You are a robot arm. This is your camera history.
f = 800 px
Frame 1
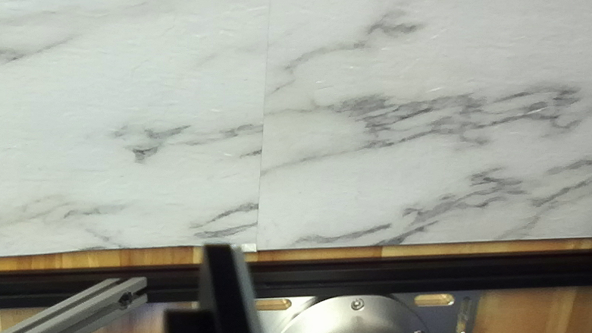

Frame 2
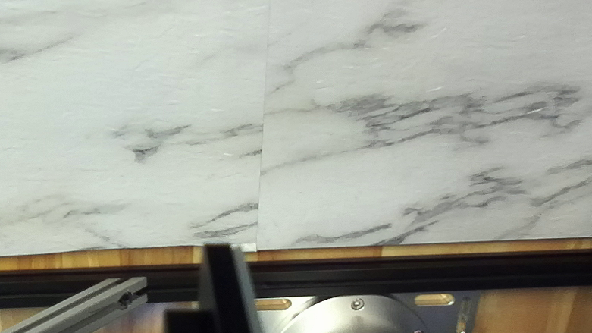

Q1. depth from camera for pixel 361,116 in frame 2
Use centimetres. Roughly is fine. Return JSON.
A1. {"value_cm": 54}

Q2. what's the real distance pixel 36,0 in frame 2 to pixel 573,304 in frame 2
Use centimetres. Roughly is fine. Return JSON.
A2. {"value_cm": 44}

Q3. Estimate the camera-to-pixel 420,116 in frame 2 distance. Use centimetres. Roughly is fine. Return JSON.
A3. {"value_cm": 55}

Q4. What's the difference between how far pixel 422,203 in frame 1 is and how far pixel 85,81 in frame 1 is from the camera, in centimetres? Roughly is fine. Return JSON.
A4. {"value_cm": 9}

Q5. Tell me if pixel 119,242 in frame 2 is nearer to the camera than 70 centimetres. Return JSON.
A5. {"value": true}

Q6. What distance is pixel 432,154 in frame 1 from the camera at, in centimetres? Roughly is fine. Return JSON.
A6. {"value_cm": 56}

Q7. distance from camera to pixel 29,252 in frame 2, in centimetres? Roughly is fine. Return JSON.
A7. {"value_cm": 51}

